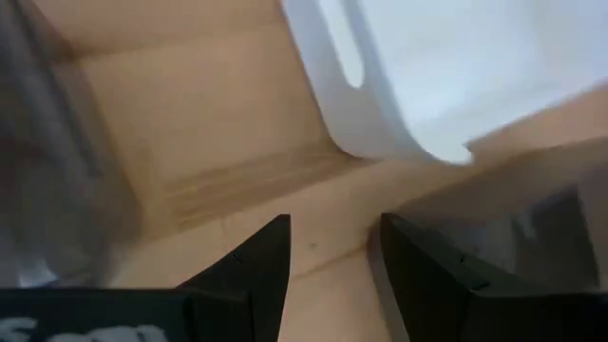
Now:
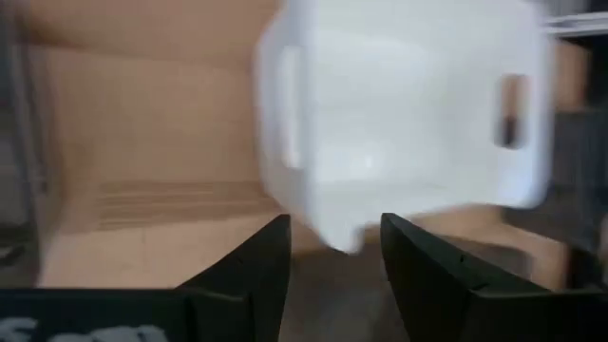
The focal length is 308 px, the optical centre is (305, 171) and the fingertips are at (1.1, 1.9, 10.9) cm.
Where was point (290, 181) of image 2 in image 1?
[359, 103]
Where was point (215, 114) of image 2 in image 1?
[259, 79]
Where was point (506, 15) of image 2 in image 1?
out of view
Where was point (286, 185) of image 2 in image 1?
[357, 112]
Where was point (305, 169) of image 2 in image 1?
[373, 77]
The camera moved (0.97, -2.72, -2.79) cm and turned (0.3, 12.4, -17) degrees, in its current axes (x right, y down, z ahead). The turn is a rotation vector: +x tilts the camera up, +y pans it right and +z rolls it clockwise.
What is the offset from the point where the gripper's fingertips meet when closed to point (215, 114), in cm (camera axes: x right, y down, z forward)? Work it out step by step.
In image 1: (259, 79)
Lens distortion: small
Corrected for the turn = (259, 79) rotated by (-0.3, -12.4, 17) degrees = (220, 56)
Shift in y = 56 - 114 = -58 px
Pixels from centre = 56 - 171 = -115 px
Depth = (focal length × move down - pixels from centre × move ahead) / shift = (308 × (-2.72) - (-115) × (-2.79)) / (-58) = (-837.76 - 320.85) / (-58) = -1158.61 / (-58) = 20.0 cm
Right of the camera = (x - centre x) × depth / focal length = (215 - 305) × 20.0 / 308 = -5.8 cm
Down from the camera = (y - centre y) × depth / focal length = (114 - 171) × 20.0 / 308 = -3.7 cm
From the fingertips = (right, down, depth) - fingertips = (-5.8, -3.7, 20.0) - (1.1, 1.9, 10.9) = (-6.9, -5.6, 9.1) cm
Is that point where the fingertips would close? no
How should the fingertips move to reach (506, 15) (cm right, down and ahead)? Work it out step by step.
In image 1: out of view, so can't triangulate
Depth by eye ≈ 22.0 cm
Right of the camera ≈ 14.6 cm
Down from the camera ≈ -11.3 cm
From the fingertips = (right, down, depth) - fingertips = (14.6, -11.3, 22.0) - (1.1, 1.9, 10.9) = (13.5, -13.2, 11.1) cm
Is that point where the fingertips would close? no
